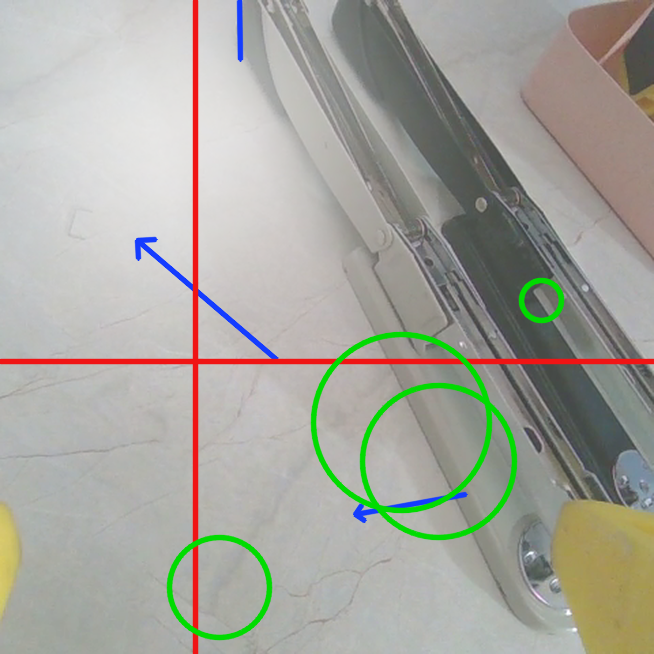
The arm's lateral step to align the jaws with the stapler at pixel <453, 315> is 0.059 m right.
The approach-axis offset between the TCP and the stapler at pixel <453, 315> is 0.100 m.
